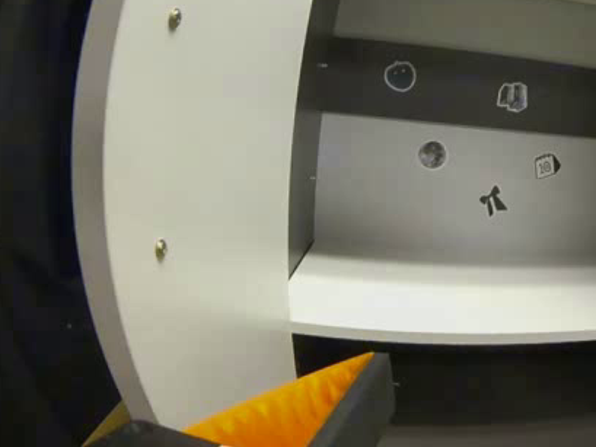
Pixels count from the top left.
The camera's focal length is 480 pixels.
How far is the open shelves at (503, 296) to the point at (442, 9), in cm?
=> roughly 44.3 cm
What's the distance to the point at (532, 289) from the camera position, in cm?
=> Approximately 47.9 cm.
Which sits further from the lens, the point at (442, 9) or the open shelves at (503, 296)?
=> the point at (442, 9)
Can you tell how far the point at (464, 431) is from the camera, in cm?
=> Somewhere near 48.4 cm.
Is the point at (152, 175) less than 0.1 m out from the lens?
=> no
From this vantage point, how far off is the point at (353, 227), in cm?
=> About 67.4 cm from the camera.
